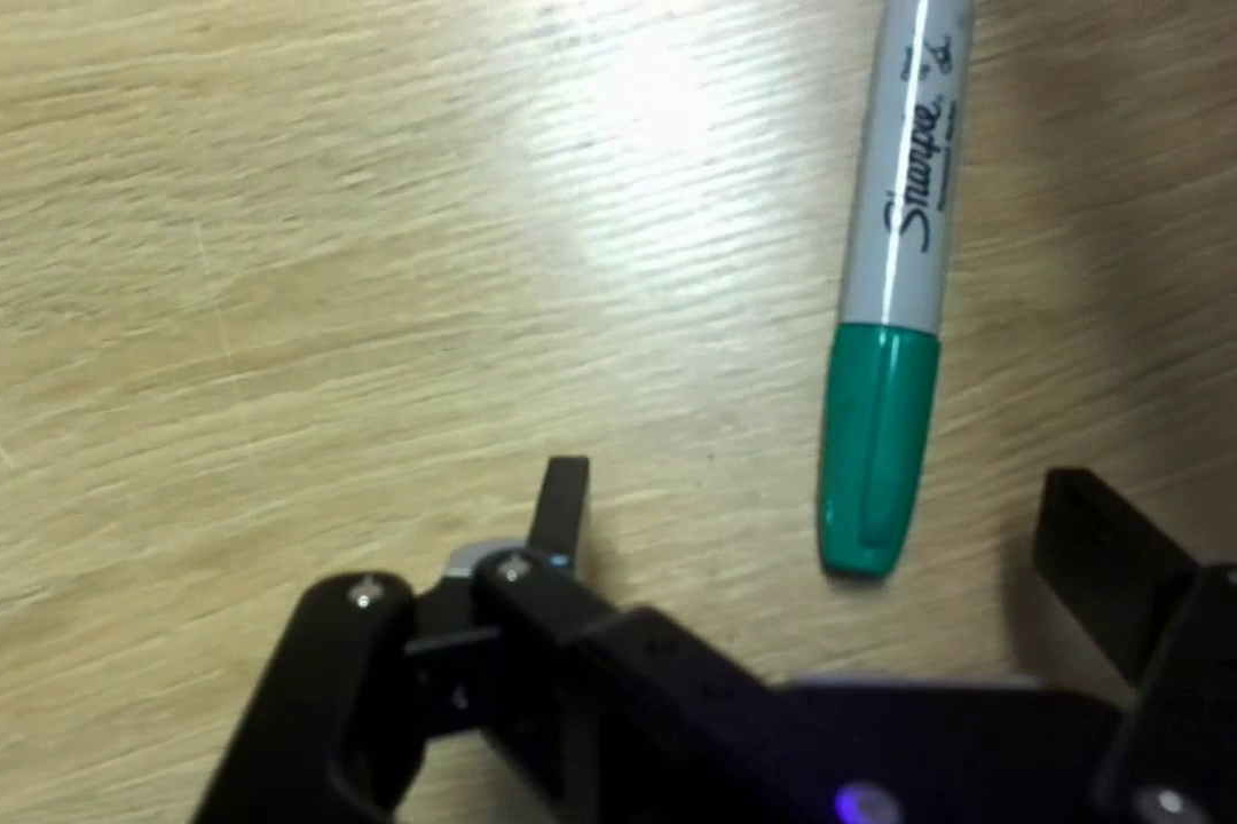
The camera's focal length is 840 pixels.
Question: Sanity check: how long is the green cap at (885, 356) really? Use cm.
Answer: 5.3 centimeters

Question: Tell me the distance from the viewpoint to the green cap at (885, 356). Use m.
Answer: 0.175 meters

